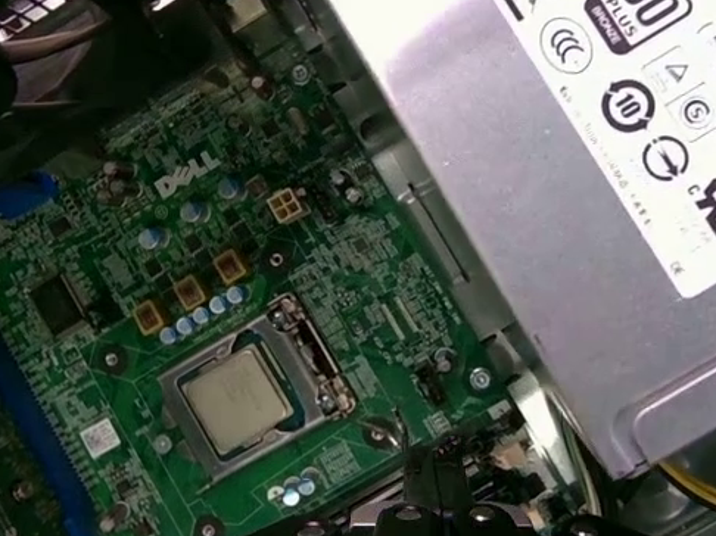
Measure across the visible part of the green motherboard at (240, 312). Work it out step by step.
Actual size: about 15.9 cm
Opposite edges: (52, 428), (402, 213)
Size in the image = sqrt((402 - 52)^2 + (428 - 213)^2) = 411 px
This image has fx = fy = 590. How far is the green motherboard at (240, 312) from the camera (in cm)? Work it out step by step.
Depth = focal length * actual size / size in the image = 590 * 15.9 / 411 = 22.8 cm
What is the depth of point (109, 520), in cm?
21.6
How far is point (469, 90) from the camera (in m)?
0.076
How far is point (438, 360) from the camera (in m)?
0.209
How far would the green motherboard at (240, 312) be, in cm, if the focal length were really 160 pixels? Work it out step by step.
Depth = focal length * actual size / size in the image = 160 * 15.9 / 411 = 6.2 cm
